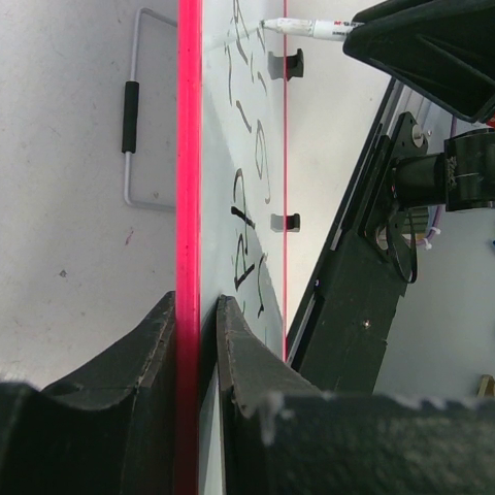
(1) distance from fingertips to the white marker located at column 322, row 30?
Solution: 179 millimeters.
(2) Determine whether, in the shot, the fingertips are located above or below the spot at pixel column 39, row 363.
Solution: Above.
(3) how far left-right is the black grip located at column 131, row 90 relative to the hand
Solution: Left 60 millimeters.
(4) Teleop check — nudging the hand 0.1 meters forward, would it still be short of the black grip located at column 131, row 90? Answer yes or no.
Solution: Yes.
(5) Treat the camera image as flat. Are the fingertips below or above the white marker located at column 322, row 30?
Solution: Below.
